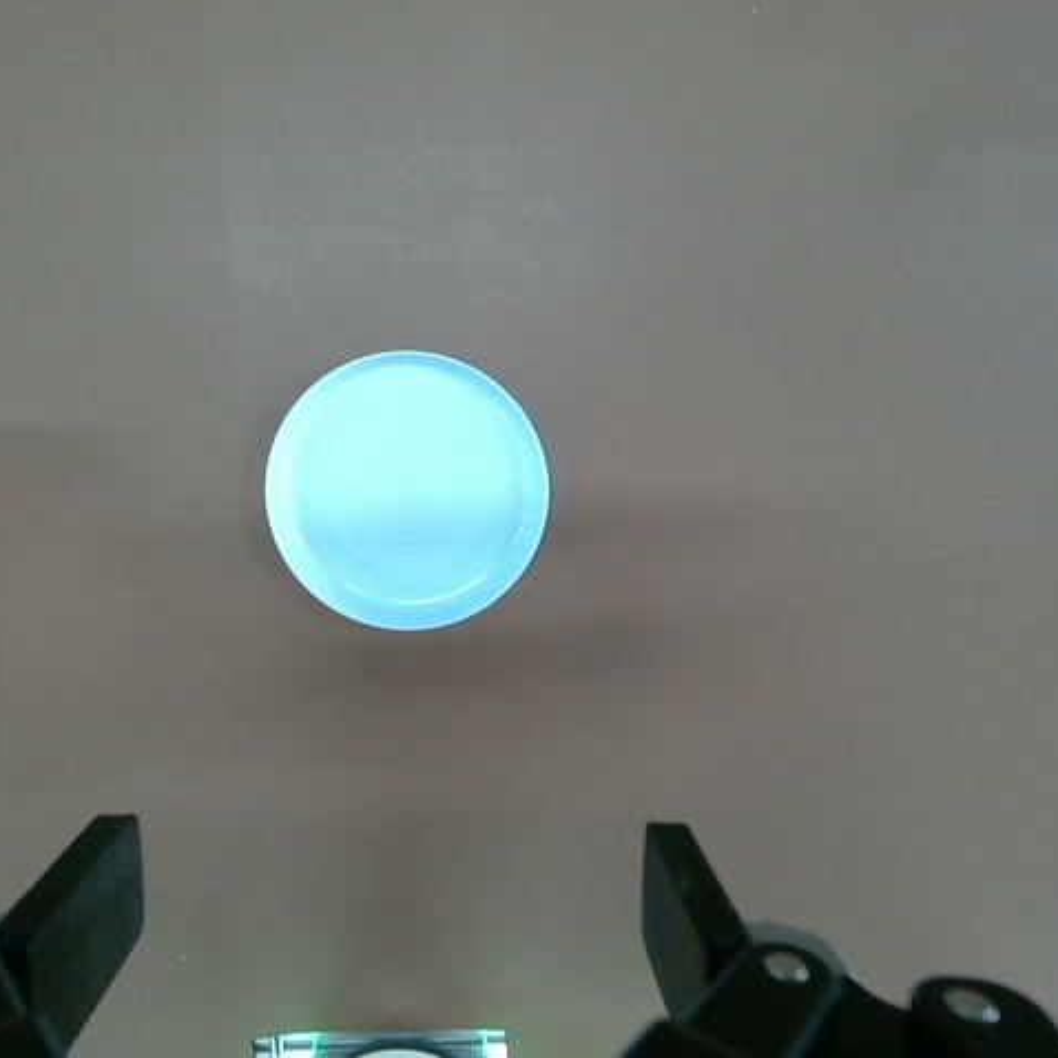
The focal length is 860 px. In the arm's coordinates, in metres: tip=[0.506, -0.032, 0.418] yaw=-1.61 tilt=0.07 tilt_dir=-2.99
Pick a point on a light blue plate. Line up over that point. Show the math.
Light blue plate: pixel (403, 476)
Going straight down, the gripper lands at: (426, 507)
Offset right in the picture ≈ -0.015 m
Offset up in the picture ≈ 0.021 m
Picture right, in the arm's axes = (cos(yaw), sin(yaw)) = (cos(-1.61), sin(-1.61)) = (-0.039, -0.999)
Picture up, in the arm's axes = (-sin(yaw), cos(yaw)) = (0.999, -0.039)
Move = offset right × picture right + offset up × picture up = -0.015 × (-0.039, -0.999) + 0.021 × (0.999, -0.039) = (0.022, 0.014) m
Goal = tip + move = (0.506, -0.032) + (0.022, 0.014) = (0.528, -0.018) m
Distance to move = √(0.022² + 0.014²) = 0.026 m
Lined up already (within 0.02 m)? 0.026 ≥ 0.02, so no
